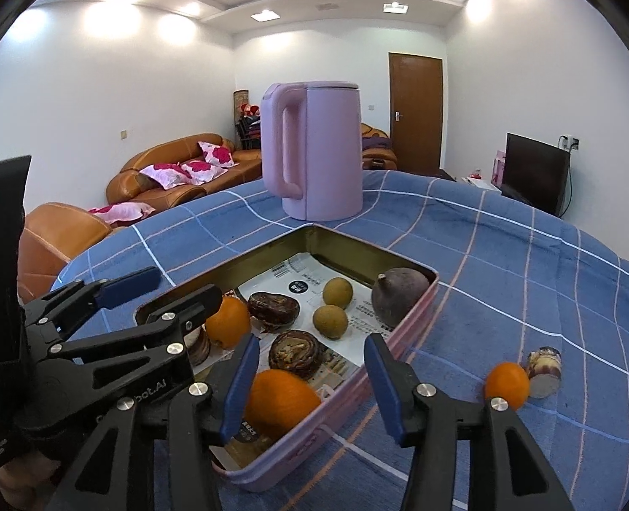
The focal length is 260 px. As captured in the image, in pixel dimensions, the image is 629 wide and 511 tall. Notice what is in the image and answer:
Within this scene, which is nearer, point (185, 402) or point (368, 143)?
point (185, 402)

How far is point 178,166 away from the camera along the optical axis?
213.9 centimetres

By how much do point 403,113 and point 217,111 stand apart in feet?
9.555

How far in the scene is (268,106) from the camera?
278mm

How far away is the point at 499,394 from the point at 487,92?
3.098 m

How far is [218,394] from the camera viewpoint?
0.070 metres

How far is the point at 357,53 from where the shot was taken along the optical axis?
3159mm

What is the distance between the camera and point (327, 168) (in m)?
0.359

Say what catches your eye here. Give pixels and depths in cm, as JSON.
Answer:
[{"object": "tin", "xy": [412, 315], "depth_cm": 15.3}]

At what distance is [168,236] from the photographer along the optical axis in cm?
33.1

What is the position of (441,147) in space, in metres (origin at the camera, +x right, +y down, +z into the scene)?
(2.103, -1.821, 3.668)

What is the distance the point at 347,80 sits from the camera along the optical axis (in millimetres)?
3423

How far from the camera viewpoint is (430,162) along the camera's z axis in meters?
3.834

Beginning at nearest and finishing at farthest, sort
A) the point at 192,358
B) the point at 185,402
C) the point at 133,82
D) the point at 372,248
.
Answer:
the point at 185,402 → the point at 192,358 → the point at 372,248 → the point at 133,82

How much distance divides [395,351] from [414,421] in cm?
9.3

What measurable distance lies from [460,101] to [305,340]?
3918mm

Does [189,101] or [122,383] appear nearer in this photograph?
[122,383]

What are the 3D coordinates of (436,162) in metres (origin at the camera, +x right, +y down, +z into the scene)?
(2.049, -1.583, 3.811)
